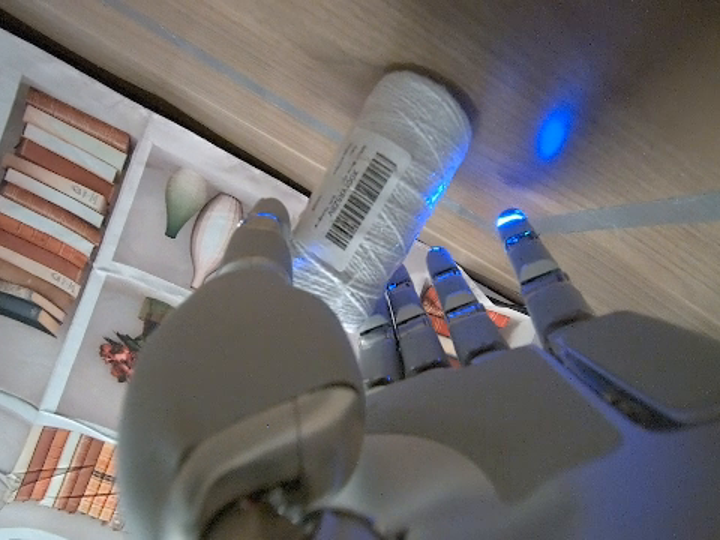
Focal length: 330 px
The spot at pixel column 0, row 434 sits 40 centimeters from the camera.
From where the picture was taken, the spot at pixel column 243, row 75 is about 23 centimeters away.
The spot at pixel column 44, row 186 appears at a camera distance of 40 centimeters.
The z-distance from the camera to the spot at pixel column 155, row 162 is 41 centimeters.
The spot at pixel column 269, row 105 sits 26 centimeters from the camera.
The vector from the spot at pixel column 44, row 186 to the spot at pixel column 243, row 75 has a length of 36 centimeters.
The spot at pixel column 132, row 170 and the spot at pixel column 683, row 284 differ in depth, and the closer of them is the spot at pixel column 683, row 284.
